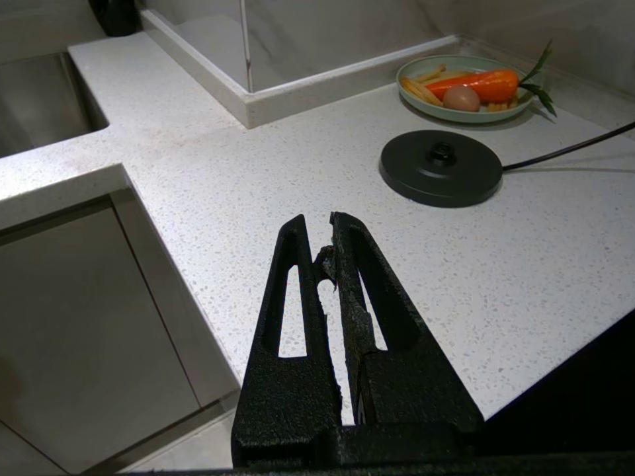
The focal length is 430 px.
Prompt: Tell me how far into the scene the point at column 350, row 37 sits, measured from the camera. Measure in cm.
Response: 63.3 centimeters.

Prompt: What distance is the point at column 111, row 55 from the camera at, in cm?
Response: 80.5 centimeters.

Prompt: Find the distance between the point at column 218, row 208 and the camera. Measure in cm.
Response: 48.4 centimeters.

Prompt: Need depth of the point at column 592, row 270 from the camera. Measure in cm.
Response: 42.6 centimeters.

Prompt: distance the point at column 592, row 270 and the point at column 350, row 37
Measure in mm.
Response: 445 millimeters.

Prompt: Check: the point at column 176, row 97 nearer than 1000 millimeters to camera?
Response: Yes.

